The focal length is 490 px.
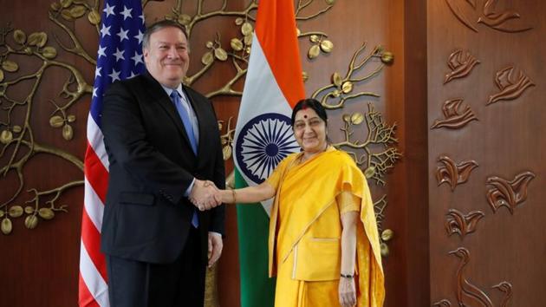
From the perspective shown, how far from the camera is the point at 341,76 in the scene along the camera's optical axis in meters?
2.81

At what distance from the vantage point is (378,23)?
2.89 metres

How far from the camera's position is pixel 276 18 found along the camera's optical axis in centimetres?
241

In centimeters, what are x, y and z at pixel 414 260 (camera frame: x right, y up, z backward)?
(81, -61, -280)

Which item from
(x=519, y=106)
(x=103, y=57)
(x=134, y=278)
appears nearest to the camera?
(x=134, y=278)

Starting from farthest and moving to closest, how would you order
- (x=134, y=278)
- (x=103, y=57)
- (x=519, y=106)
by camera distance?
(x=519, y=106) > (x=103, y=57) > (x=134, y=278)

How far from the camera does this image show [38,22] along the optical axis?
8.39ft

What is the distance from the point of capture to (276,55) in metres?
2.40

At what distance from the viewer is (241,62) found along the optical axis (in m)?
2.72

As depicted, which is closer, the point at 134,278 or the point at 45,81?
the point at 134,278

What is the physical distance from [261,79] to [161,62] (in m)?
0.71

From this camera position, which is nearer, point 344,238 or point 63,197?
point 344,238

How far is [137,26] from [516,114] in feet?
6.51

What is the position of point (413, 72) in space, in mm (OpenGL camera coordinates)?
(787, 453, -2756)

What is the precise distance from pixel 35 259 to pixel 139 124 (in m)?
1.41

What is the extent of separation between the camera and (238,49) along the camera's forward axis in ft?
8.82

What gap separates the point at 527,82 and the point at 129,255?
218 cm

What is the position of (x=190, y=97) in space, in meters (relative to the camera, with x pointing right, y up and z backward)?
(-0.32, 0.21, -1.88)

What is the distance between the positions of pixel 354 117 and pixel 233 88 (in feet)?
2.32

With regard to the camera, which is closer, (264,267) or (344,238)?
(344,238)

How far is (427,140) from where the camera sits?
8.59 ft

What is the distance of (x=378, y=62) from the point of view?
287 centimetres

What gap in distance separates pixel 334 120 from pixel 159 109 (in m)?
1.33
